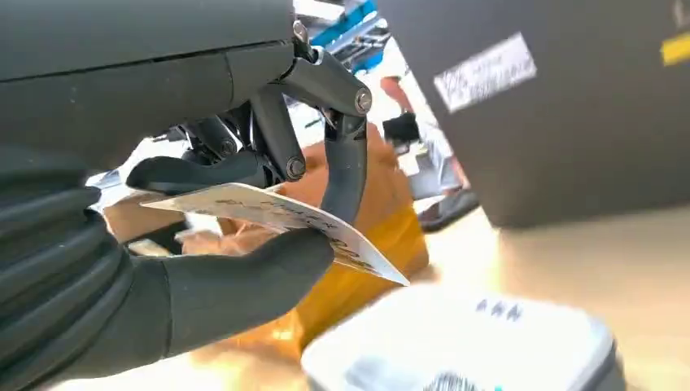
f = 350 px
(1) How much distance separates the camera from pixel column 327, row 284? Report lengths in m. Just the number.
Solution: 0.223
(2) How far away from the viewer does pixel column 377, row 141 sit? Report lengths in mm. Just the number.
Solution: 286
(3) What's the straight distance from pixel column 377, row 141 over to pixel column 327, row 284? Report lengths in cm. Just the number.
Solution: 12.5
